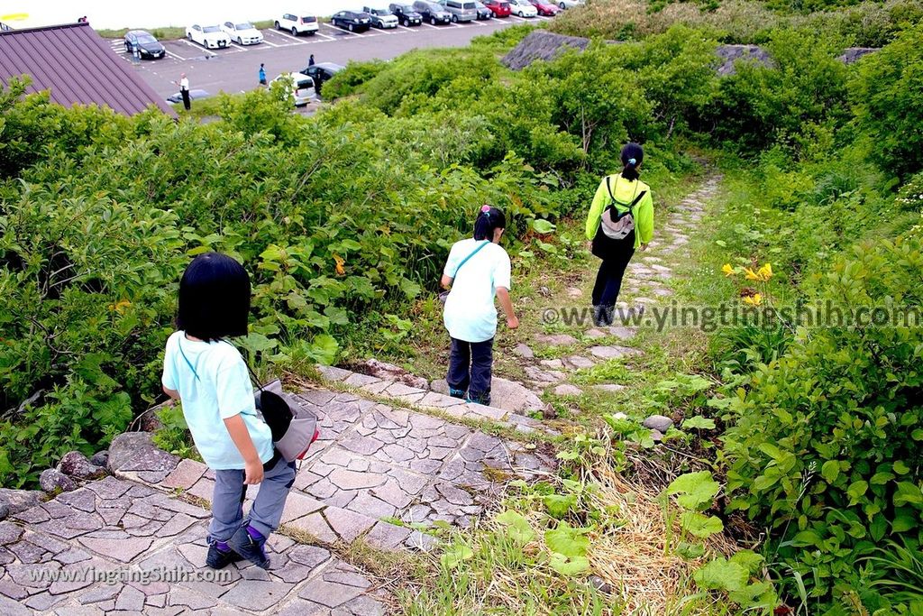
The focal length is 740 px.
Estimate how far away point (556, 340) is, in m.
7.055
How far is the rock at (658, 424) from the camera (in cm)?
505.9
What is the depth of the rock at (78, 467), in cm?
432.8
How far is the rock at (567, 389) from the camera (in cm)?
604.3
